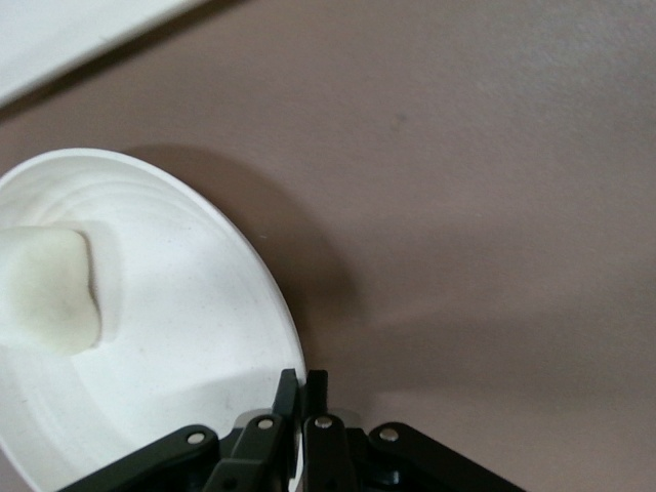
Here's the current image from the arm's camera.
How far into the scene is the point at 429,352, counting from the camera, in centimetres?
16.1
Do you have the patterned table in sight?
no
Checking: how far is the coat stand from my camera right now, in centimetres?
not in the image
